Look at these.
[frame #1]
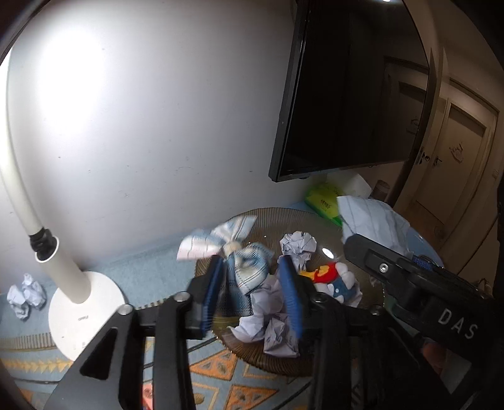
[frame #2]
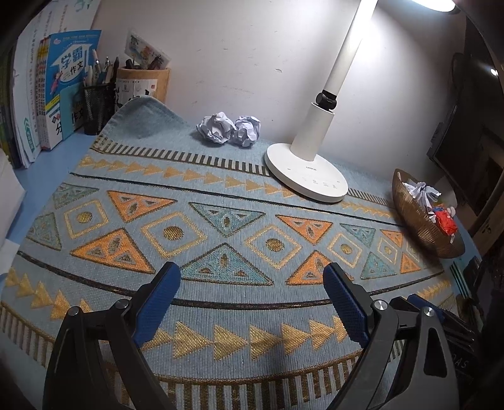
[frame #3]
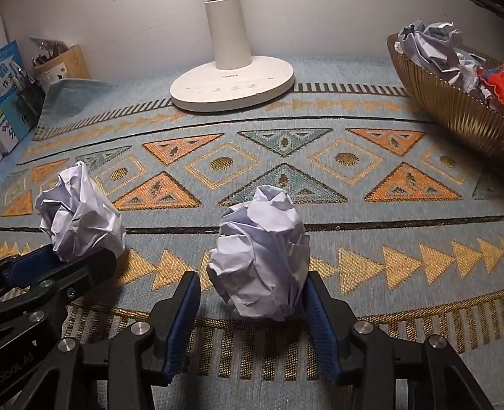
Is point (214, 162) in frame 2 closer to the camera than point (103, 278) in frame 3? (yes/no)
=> no
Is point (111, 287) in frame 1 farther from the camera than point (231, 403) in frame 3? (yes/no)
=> yes
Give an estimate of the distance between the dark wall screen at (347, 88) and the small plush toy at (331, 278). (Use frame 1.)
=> 25.8 cm
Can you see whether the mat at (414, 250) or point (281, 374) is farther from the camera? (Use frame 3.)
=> the mat at (414, 250)
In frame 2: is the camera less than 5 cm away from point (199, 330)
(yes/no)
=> no
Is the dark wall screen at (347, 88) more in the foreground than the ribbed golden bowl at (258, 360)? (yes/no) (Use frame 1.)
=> no
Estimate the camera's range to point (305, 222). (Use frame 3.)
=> 15.9 cm
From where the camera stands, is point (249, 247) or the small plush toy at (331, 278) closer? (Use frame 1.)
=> point (249, 247)
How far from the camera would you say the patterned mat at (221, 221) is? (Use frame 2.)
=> 19.6 cm
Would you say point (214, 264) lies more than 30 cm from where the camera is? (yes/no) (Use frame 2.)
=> no
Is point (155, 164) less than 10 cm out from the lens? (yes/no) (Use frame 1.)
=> no
